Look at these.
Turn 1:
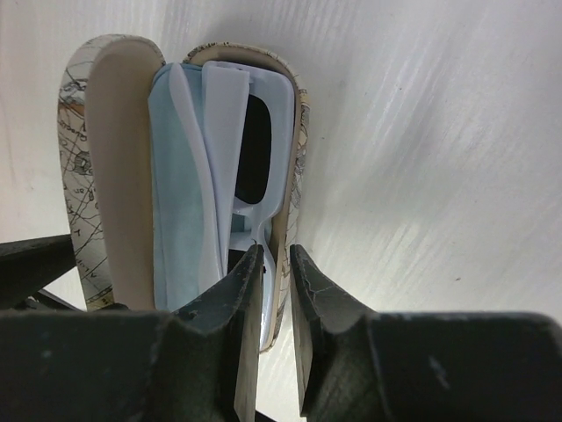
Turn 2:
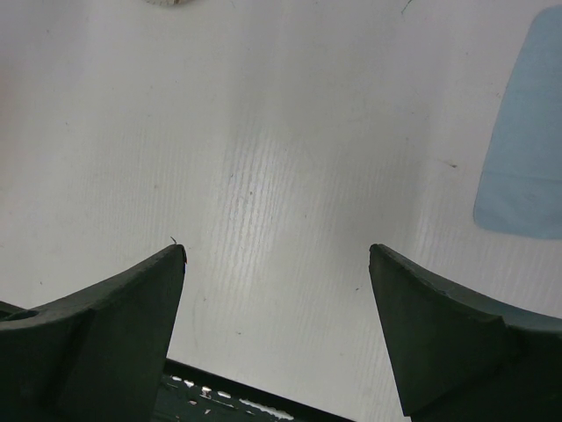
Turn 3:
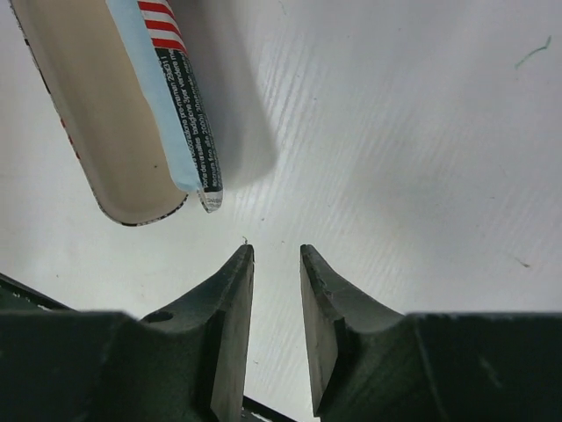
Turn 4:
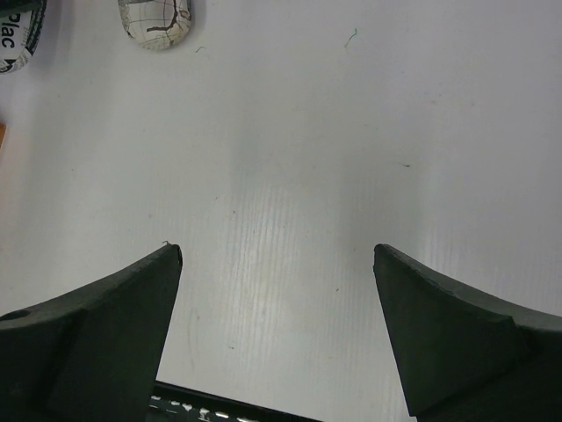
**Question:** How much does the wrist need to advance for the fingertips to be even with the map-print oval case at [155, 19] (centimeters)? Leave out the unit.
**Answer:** 22.5

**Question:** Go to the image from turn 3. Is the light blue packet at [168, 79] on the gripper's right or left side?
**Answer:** left

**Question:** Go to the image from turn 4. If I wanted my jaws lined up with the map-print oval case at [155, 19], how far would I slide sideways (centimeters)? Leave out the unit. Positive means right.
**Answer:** -10.3

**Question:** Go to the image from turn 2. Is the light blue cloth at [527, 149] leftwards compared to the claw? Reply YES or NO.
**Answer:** NO

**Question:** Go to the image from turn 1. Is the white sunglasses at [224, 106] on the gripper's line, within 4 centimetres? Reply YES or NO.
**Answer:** NO

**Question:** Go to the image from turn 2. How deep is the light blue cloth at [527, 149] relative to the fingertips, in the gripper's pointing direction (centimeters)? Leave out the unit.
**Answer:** 8.5

